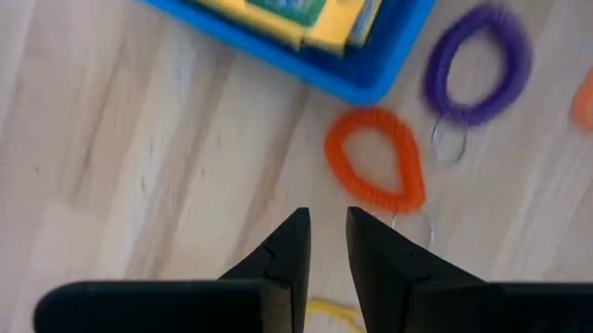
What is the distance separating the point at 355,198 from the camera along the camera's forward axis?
0.159m

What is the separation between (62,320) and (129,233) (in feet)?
0.563

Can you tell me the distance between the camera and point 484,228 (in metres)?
0.148

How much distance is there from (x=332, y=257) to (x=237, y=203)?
2.41 inches

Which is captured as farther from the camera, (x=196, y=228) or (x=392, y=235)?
(x=196, y=228)

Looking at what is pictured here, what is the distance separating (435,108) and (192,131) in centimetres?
13.4

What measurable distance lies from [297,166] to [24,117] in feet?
0.618

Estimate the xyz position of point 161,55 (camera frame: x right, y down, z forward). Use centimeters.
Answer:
(-8.1, -6.7, 17.8)

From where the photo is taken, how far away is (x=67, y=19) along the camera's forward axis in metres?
0.189

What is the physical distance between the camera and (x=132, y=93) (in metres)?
0.182

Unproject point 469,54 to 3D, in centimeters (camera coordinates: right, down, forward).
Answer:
(8.5, -5.6, 14.6)

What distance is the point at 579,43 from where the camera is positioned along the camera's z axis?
138mm

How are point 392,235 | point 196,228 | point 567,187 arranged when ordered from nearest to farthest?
point 392,235, point 567,187, point 196,228

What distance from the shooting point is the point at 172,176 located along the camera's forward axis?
0.591 feet

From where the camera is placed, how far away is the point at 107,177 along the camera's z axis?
189mm

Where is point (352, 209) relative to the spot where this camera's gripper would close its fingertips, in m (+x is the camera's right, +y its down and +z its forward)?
(0.008, -0.004, -0.006)

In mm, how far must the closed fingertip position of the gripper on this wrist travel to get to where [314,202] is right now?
55

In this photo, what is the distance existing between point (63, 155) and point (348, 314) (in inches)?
8.03

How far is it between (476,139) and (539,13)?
0.065 metres

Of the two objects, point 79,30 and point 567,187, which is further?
point 79,30

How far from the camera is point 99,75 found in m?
0.186

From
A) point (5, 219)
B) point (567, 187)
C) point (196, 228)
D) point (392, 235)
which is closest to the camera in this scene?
point (392, 235)

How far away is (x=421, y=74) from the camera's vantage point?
0.496 ft

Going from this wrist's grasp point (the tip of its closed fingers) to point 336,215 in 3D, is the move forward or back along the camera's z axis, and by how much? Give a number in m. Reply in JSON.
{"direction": "forward", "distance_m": 0.053}

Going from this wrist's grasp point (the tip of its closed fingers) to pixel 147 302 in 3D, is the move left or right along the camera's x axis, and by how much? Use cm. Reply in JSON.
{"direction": "left", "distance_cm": 2.8}

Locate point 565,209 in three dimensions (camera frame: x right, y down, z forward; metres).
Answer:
(0.128, 0.020, 0.141)

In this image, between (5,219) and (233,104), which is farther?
(5,219)
